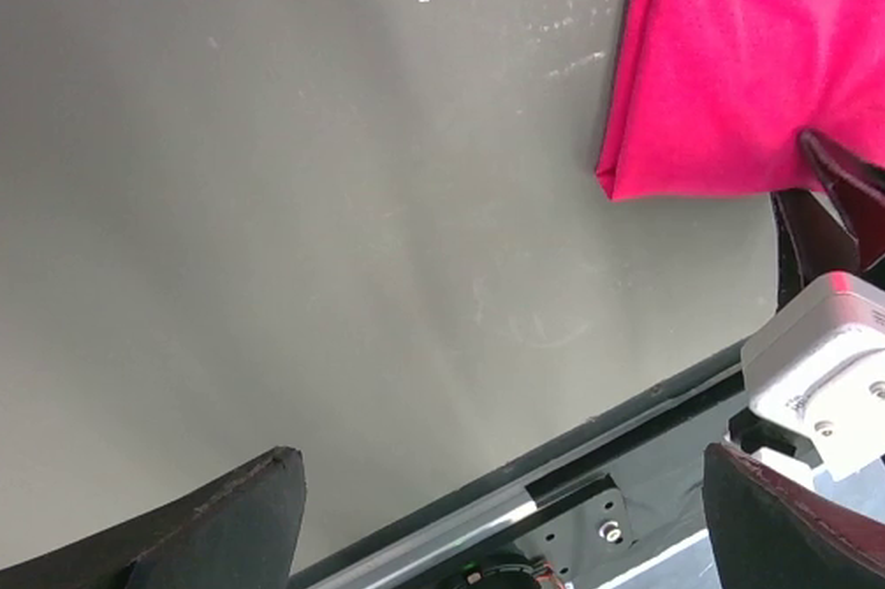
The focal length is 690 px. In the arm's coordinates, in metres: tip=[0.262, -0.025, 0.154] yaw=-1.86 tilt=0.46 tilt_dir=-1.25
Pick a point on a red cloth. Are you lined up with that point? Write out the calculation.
Red cloth: at (884, 50)
Going straight down, the gripper lands at: (360, 222)
Error right in the image ~ 0.221 m
Error up in the image ~ 0.047 m
Image right, in the arm's axes = (cos(yaw), sin(yaw)) = (cos(-1.86), sin(-1.86)) = (-0.285, -0.958)
Image up, in the arm's axes = (-sin(yaw), cos(yaw)) = (0.958, -0.285)
Move = error right * image right + error up * image up = 0.221 * (-0.285, -0.958) + 0.047 * (0.958, -0.285) = (-0.018, -0.225) m
Goal = tip + move = (0.262, -0.025) + (-0.018, -0.225) = (0.244, -0.250) m
Distance to move = sqrt((-0.018)**2 + (-0.225)**2) = 0.226 m
Lined up (within 0.02 m)? 0.226 >= 0.02, so no
